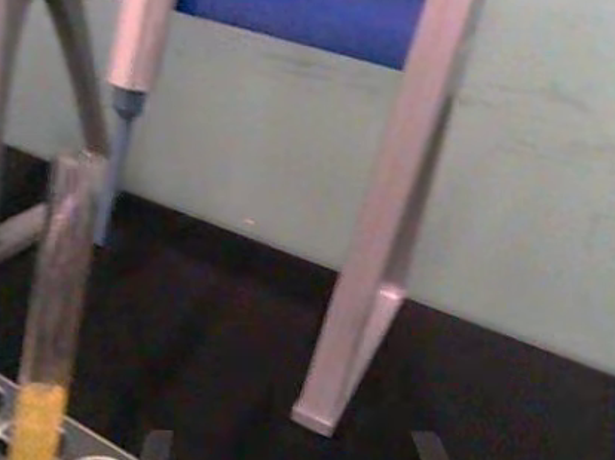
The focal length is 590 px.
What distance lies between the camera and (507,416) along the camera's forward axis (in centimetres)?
39.2

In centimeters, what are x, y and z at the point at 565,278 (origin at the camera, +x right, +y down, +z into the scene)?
(18.8, 3.6, 43.9)

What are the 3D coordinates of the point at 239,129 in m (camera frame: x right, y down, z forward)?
(-0.057, -0.084, 0.495)

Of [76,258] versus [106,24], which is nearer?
[76,258]

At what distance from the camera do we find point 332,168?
47.9 centimetres

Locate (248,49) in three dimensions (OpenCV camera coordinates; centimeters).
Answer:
(-4.7, -14.1, 46.4)

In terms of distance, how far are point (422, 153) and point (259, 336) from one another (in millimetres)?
187

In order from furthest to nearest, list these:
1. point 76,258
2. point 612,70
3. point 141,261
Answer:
1. point 141,261
2. point 612,70
3. point 76,258

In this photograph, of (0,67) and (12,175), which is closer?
(0,67)

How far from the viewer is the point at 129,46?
0.313m

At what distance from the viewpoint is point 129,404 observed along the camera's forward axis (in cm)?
33.8

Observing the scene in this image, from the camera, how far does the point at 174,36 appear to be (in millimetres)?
482

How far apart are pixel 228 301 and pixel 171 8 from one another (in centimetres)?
21.4

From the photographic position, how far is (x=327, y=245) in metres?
0.508

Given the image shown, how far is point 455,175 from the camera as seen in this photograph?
0.438 m

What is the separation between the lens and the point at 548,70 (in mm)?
389

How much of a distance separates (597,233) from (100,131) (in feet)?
1.307

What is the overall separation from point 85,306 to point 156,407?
0.354 ft

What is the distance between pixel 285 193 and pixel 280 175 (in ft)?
0.053

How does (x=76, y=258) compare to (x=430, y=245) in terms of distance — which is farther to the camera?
(x=430, y=245)

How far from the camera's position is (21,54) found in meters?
0.552

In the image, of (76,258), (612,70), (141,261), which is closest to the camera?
(76,258)

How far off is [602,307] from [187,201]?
13.91 inches
